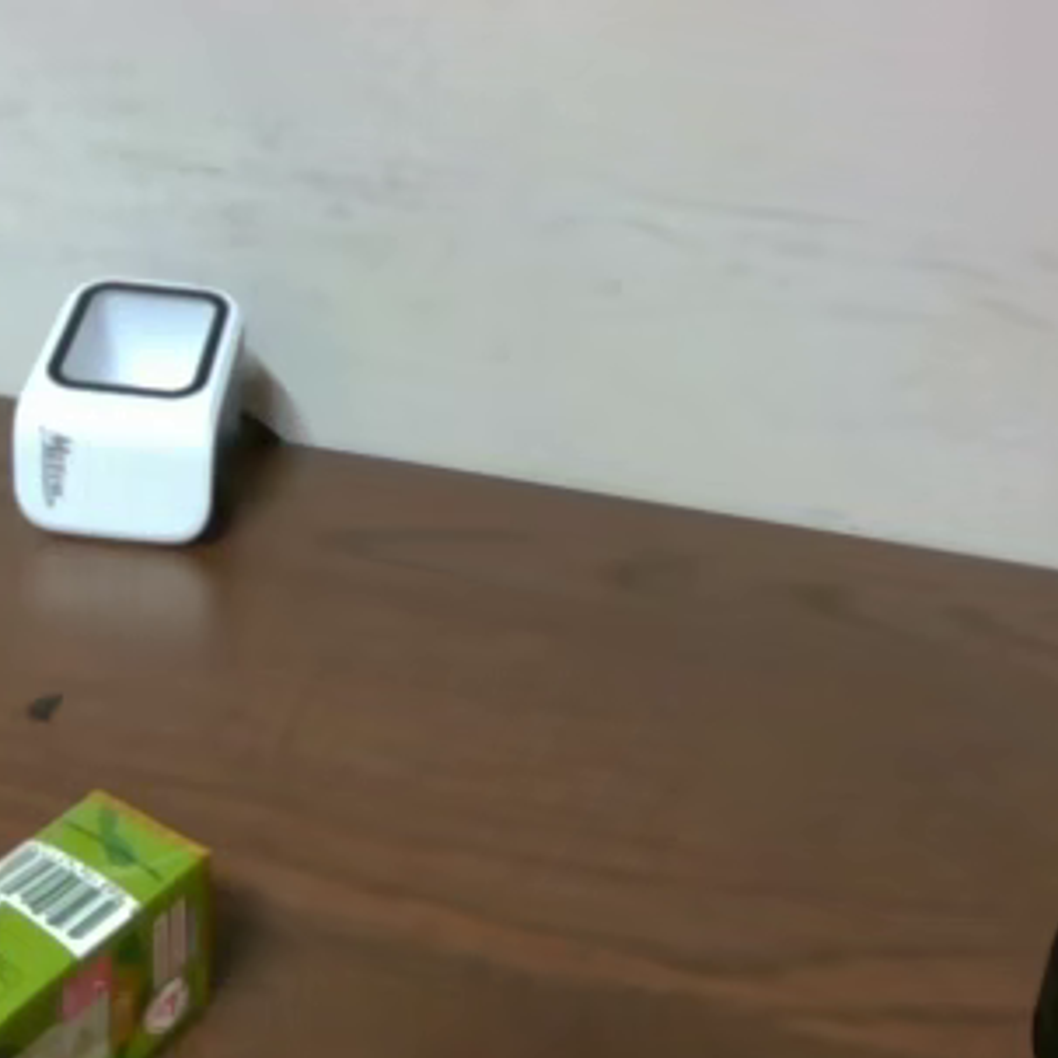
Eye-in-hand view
**Is the white scanner too wide to fit in the gripper, which opens to 20 centimeters? Reply YES or NO.**
NO

**To get to the white scanner, which way along the depth axis does the green box at 47,972 move, closer to the camera or farther from it?**
farther

**Down or up in the picture: which way must the white scanner go to end up at the green box at 47,972?**
down

**Does the white scanner need moving right or left to be centred horizontally in the frame?**
right

